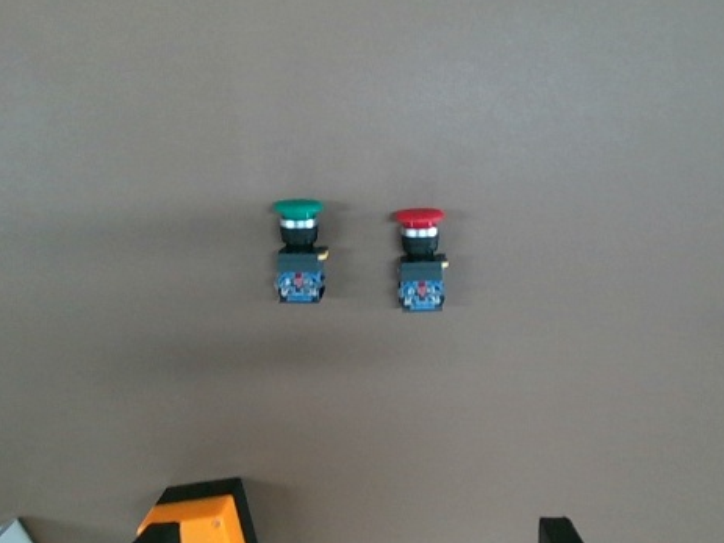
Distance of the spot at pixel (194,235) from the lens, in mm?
505

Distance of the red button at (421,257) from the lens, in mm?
473

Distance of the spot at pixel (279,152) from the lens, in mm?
488

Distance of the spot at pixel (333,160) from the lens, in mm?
487

